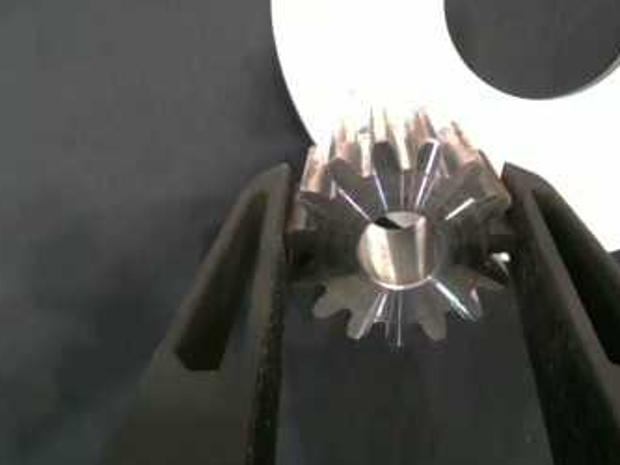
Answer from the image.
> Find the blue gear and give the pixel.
I can't tell, because I don't see any blue gear.
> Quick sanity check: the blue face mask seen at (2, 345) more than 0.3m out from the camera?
I don't see any blue face mask in this image.
